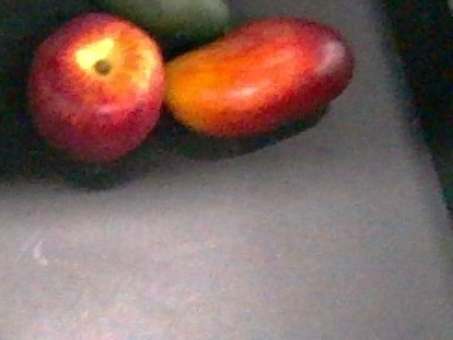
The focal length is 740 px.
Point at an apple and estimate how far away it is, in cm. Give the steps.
Pixel: (95, 86)
Endpoints: (96, 13), (96, 162)
Span in the image = 162 − 13 = 149 px
Real span ≈ 8.3 cm
Distance from the camera = focal length × real span / span in the image = 740 × 8.3 / 149 = 41.2 cm
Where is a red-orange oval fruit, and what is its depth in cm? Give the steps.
Pixel: (275, 69)
Endpoints: (172, 114), (344, 42)
Span in the image = √((344 − 172)² + (114 − 42)²) = 186 px
Real span ≈ 11.1 cm
Distance from the camera = focal length × real span / span in the image = 740 × 11.1 / 186 = 44.2 cm
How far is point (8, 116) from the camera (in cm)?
44.9
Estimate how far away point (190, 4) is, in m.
0.45
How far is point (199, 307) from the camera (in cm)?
42.3
